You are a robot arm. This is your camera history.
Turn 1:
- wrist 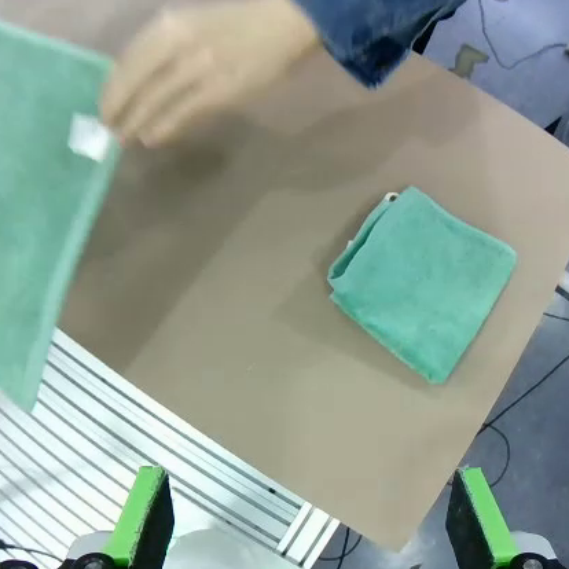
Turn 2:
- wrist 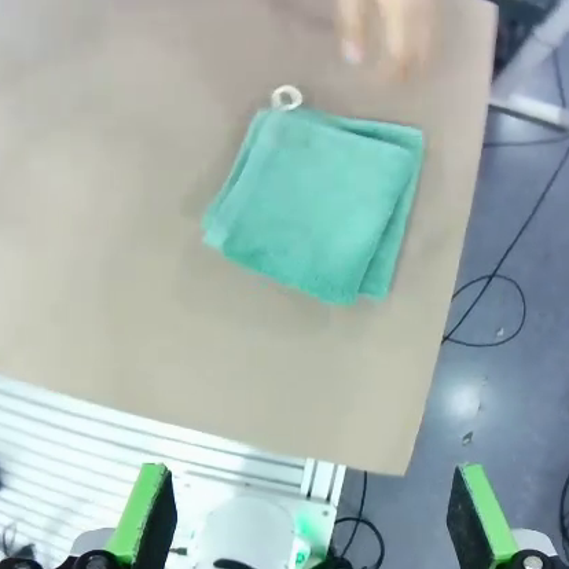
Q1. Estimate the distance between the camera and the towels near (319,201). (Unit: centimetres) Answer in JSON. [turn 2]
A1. {"result_cm": 50.4}

